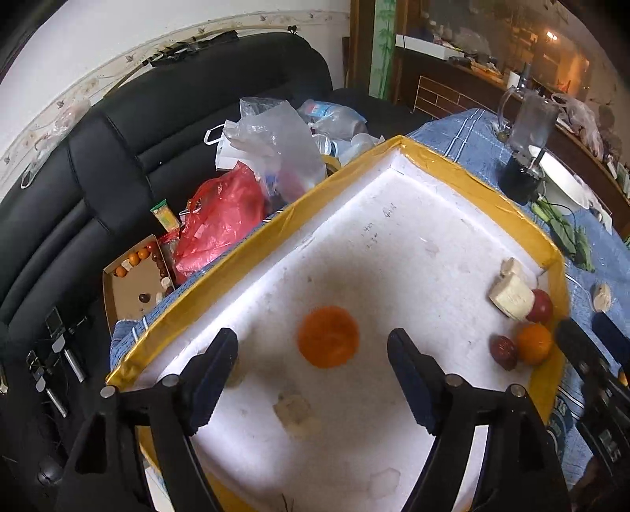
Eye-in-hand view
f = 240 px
Depth estimate for the white foam tray located at (x=399, y=251), please. (in centimeters) Just the number.
Answer:
18.5
How wide does the orange located at (x=329, y=331) measure (centimeters)? Just the number.
Answer:
3.9
In the actual world, the orange located at (x=329, y=331) is how far from the white foam tray located at (x=399, y=251) (centimeters)? Just the number.
Answer:
8.6
